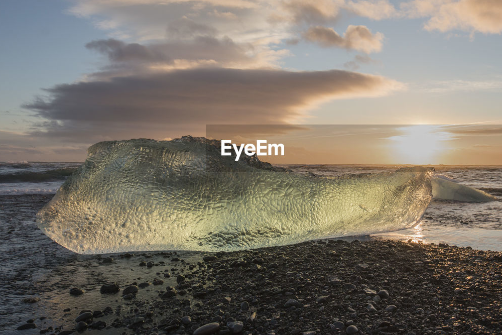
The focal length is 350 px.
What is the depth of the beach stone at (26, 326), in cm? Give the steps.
Opposite edges: (16, 327), (36, 325)
True size ≈ 17.0 cm
Size in pixels = √((36 − 16)² + (327 − 325)²) = 20 px
Distance from the camera = focal length × true size / size in pixels = 350 × 17.0 / 20 = 297.5 cm
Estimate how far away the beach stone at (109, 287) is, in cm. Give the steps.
Opposite edges: (100, 289), (119, 287)
True size ≈ 21.3 cm
Size in pixels = √((119 − 100)² + (289 − 287)²) = 19 px
Distance from the camera = focal length × true size / size in pixels = 350 × 21.3 / 19 = 392.4 cm
